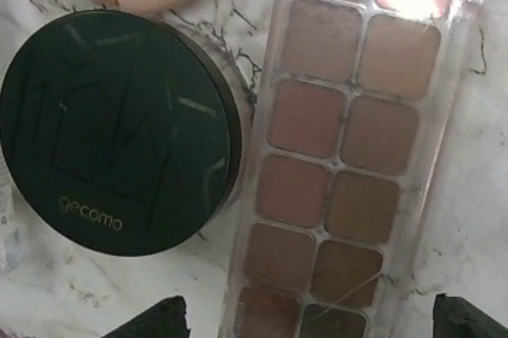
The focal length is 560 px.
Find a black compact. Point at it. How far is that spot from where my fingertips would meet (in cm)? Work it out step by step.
Where the fingertips would meet: at (311, 311), depth ≈ 14.9 cm
Black compact: at (122, 120), depth ≈ 13.8 cm
Forward = object depth - fingertip depth = 13.8 - 14.9 = -1.1 cm
Right of the fingertips ≈ -4.7 cm
Down from the fingertips ≈ -4.9 cm
Distance = √(forward² + right² + down²) = √((-1.1)² + (-4.7)² + (-4.9)²) = 6.9 cm
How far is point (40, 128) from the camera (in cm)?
14.1
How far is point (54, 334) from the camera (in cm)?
19.1
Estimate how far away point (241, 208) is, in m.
0.166
